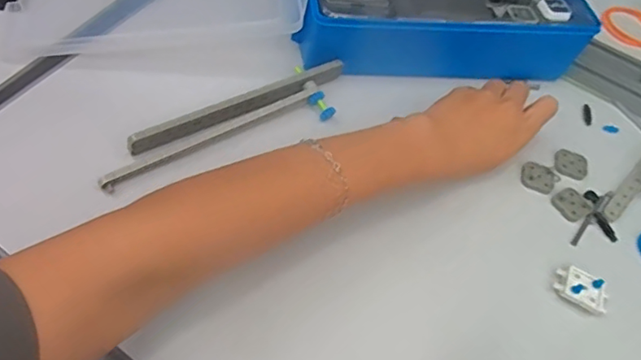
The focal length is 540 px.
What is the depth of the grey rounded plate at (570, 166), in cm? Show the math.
Endpoints: (553, 164), (587, 164)
Actual span ~ 2.9 cm
Span in the image = 587 - 553 = 34 px
Distance from the camera = focal length * actual span / span in the image = 540 * 2.9 / 34 = 46.1 cm
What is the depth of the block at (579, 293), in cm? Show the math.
Endpoints: (553, 278), (606, 302)
Actual span ~ 4.2 cm
Span in the image = sqrt((606 - 553)**2 + (302 - 278)**2) = 58 px
Distance from the camera = focal length * actual span / span in the image = 540 * 4.2 / 58 = 39.1 cm
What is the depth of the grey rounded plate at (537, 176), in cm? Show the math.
Endpoints: (521, 168), (558, 181)
Actual span ~ 3.3 cm
Span in the image = sqrt((558 - 521)**2 + (181 - 168)**2) = 39 px
Distance from the camera = focal length * actual span / span in the image = 540 * 3.3 / 39 = 45.7 cm
